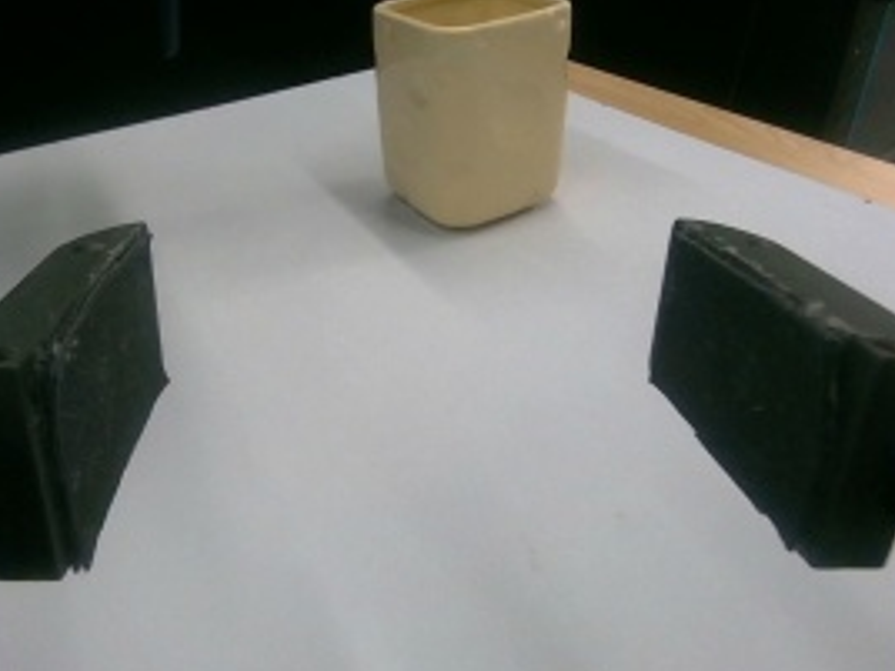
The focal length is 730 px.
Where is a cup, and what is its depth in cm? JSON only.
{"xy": [469, 38], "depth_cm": 33.5}
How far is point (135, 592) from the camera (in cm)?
22.7
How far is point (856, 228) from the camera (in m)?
0.37
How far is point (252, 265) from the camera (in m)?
0.39
